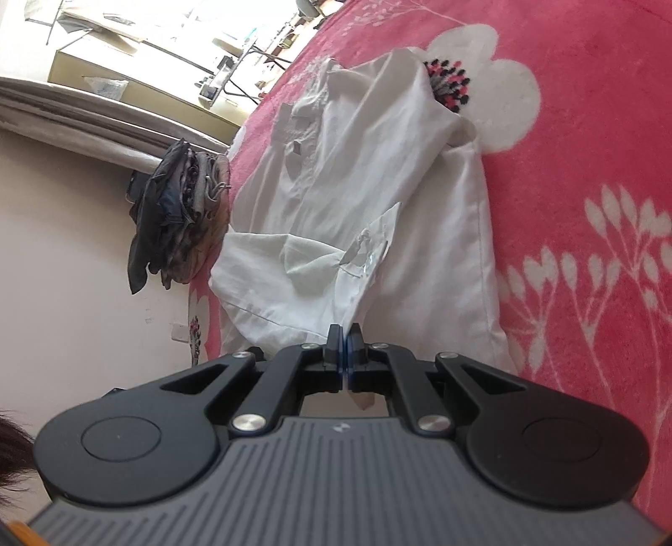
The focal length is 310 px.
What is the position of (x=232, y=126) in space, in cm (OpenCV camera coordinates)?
(-77.3, -95.2, 196.0)

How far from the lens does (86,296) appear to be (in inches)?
42.29

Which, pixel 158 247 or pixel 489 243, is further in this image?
pixel 158 247

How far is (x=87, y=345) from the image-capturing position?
3.169 ft

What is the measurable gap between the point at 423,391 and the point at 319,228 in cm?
25.6

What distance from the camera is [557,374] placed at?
0.13 m

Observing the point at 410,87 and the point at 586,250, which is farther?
the point at 410,87

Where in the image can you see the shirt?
(336,251)

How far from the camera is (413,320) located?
20.3 cm

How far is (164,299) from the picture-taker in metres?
1.40

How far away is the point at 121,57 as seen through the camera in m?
1.50

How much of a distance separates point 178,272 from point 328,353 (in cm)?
59.7

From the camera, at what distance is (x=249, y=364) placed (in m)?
0.08

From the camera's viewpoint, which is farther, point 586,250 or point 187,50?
point 187,50

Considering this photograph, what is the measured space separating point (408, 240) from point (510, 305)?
0.09 meters

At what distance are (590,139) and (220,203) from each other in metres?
0.63

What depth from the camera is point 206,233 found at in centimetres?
57.4

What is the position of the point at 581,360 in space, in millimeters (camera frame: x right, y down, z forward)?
(121, 49, 119)
